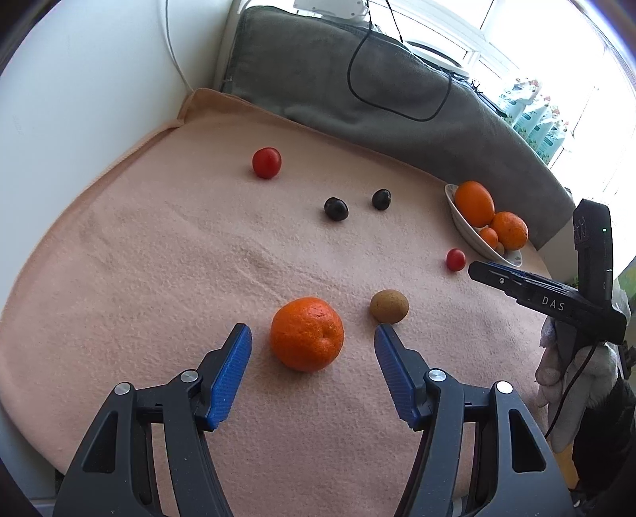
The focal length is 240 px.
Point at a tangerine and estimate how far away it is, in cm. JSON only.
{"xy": [305, 333], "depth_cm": 11.5}
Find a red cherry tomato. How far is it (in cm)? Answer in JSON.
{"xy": [266, 160], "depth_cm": 22.6}
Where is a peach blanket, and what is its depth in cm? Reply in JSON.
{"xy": [179, 246], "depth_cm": 15.3}
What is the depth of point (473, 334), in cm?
19.1
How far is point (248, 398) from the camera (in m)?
0.110
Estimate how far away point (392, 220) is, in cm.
26.4
